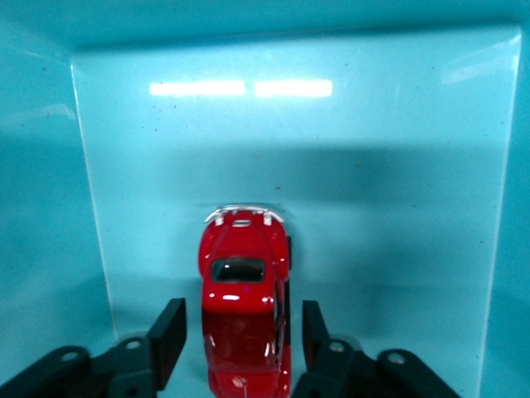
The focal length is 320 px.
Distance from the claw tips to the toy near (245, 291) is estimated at 31 mm.
